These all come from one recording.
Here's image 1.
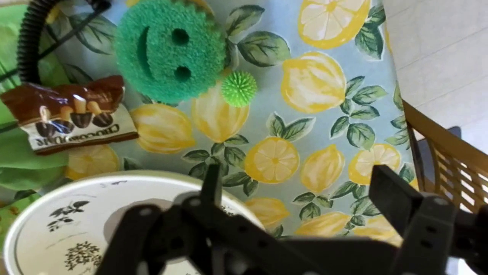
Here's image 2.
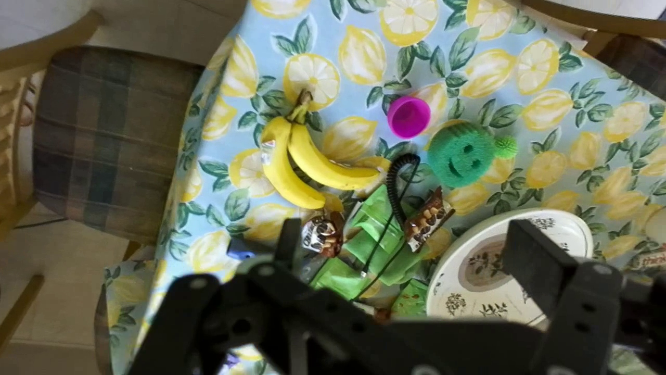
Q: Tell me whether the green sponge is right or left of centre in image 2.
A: right
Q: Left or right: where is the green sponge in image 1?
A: left
